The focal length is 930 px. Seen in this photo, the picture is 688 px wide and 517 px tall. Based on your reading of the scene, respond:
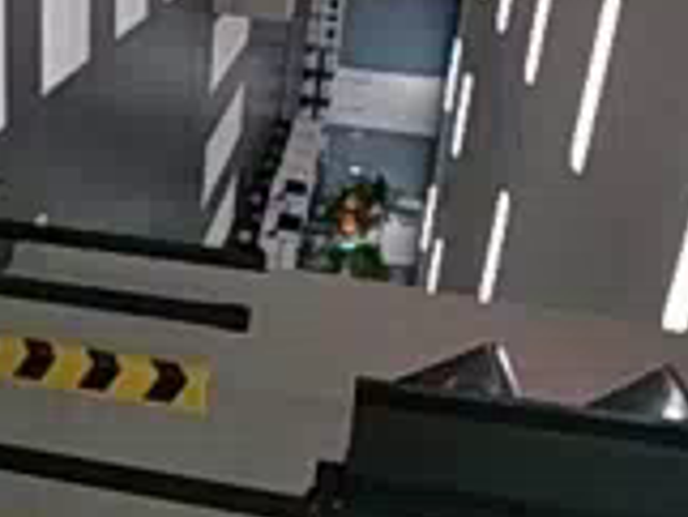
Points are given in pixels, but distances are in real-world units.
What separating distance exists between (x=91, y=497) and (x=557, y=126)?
556.6 centimetres

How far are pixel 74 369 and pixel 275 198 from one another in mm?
7720

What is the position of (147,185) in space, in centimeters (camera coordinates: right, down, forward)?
(-111.2, -40.9, 510.8)

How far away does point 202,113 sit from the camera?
6.634 meters

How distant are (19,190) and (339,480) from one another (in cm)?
179.9

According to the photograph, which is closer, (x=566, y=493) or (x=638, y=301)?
(x=566, y=493)

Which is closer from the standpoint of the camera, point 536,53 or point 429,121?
point 536,53

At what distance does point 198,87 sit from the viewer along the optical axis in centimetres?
632.9

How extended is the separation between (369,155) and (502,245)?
629.3 centimetres

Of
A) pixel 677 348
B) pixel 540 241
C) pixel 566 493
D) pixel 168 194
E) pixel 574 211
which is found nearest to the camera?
pixel 566 493

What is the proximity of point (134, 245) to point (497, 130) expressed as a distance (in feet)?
24.574

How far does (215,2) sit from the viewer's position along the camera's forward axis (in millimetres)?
6424

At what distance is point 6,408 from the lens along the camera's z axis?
2611 millimetres

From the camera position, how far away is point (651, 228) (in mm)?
5067

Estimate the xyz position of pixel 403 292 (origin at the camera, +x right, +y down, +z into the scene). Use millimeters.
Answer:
(188, 110, 3241)

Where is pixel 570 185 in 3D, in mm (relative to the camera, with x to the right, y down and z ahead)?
(1557, -528, 6821)

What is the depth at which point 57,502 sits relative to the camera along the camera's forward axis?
272.2cm

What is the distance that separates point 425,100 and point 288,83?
221.3cm

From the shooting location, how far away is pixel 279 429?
8.460 ft

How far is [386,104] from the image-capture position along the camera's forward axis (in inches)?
575.63

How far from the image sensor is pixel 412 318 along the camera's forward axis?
3.089m

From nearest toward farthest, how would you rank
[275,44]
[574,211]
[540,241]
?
[574,211] < [540,241] < [275,44]
